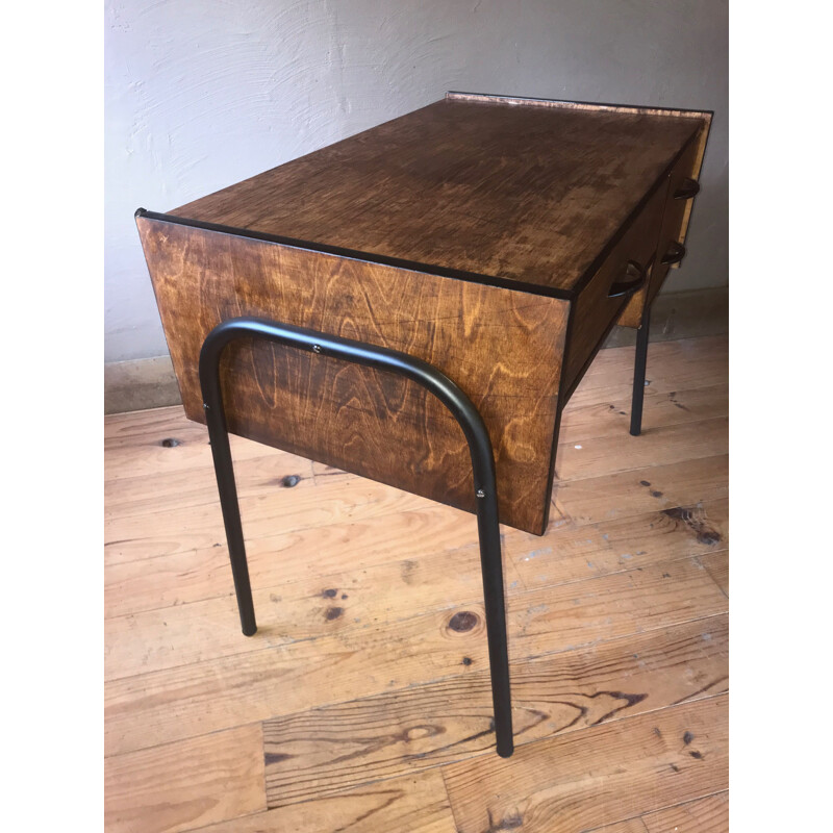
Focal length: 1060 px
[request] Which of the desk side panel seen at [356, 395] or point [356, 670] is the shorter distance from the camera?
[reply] The desk side panel seen at [356, 395]
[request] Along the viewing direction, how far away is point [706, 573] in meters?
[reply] 1.9 m
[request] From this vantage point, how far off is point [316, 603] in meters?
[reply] 1.9 m
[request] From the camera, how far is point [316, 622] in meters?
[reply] 1.8 m
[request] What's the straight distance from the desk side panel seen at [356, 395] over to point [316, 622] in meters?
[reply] 0.6 m
